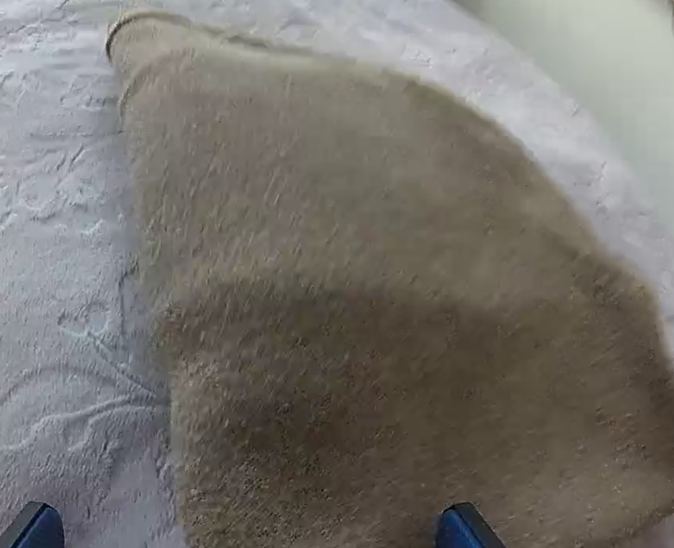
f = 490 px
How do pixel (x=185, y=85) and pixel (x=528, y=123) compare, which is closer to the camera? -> pixel (x=185, y=85)
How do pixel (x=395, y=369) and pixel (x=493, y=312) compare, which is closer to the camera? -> pixel (x=395, y=369)
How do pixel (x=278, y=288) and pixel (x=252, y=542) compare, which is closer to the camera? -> pixel (x=252, y=542)
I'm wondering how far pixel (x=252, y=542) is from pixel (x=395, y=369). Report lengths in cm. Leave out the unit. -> 6.0
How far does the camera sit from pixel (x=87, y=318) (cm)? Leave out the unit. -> 12.9
